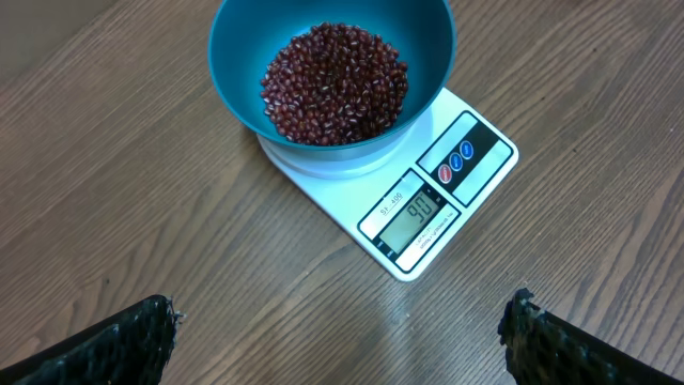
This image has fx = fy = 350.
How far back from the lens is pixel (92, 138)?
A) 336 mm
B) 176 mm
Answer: A
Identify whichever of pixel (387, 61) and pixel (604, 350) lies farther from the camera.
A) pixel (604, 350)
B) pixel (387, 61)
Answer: B
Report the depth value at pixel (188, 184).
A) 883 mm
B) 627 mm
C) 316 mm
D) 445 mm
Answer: C
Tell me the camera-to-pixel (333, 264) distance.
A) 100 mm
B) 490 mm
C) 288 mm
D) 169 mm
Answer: C
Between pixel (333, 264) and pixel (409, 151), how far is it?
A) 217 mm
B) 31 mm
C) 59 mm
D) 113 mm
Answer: D
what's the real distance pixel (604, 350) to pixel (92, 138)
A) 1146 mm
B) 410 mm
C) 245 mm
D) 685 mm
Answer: B
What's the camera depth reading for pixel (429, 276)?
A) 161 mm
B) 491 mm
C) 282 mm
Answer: C
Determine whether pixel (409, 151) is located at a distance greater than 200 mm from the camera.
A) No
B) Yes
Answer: B
